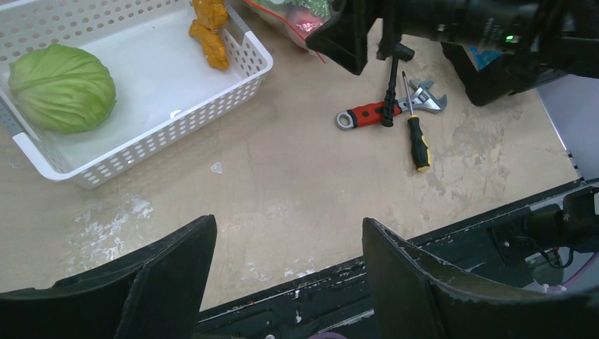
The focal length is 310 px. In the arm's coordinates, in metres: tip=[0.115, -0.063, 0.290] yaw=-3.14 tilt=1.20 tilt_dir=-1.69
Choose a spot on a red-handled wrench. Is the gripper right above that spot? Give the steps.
Red-handled wrench: at (364, 115)
Spot straight below the gripper: (234, 257)
Gap right in the picture ≈ 0.202 m
Gap up in the picture ≈ 0.243 m
Picture right, in the arm's axes = (cos(yaw), sin(yaw)) = (cos(-3.14), sin(-3.14)) = (-1.000, -0.002)
Picture up, in the arm's axes = (-sin(yaw), cos(yaw)) = (0.002, -1.000)
Move = gap right × picture right + gap up × picture up = 0.202 × (-1.000, -0.002) + 0.243 × (0.002, -1.000) = (-0.202, -0.243) m
New position = tip + move = (0.115, -0.063) + (-0.202, -0.243) = (-0.087, -0.306) m
Length of the move = √((-0.202)² + (-0.243)²) = 0.316 m
Lined up (within 0.02 m)? 0.316 ≥ 0.02, so no
